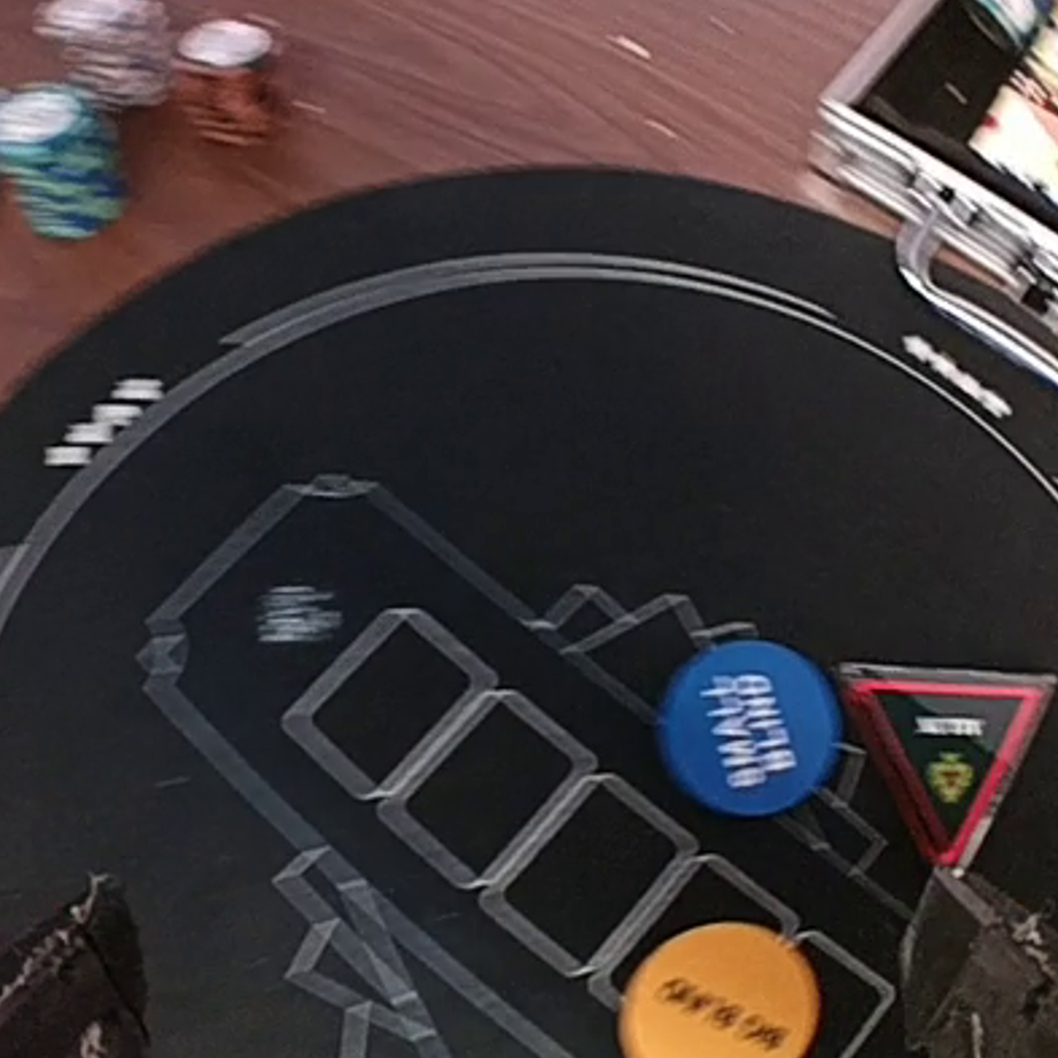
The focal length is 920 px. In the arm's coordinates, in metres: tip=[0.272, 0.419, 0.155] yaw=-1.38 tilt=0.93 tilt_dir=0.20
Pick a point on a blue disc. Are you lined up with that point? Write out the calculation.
Blue disc: at (749, 730)
Going straight down, the gripper lands at: (537, 941)
Error right in the image ≈ 0.058 m
Error up in the image ≈ 0.055 m
Image right, in the arm's axes = (cos(yaw), sin(yaw)) = (cos(-1.38), sin(-1.38)) = (0.190, -0.982)
Image up, in the arm's axes = (-sin(yaw), cos(yaw)) = (0.982, 0.190)
Move = error right × image right + error up × image up = 0.058 × (0.190, -0.982) + 0.055 × (0.982, 0.190) = (0.065, -0.047) m
New position = tip + move = (0.272, 0.419) + (0.065, -0.047) = (0.337, 0.372) m
Length of the move = √(0.065² + (-0.047)²) = 0.080 m
Lined up (within 0.02 m)? 0.080 ≥ 0.02, so no
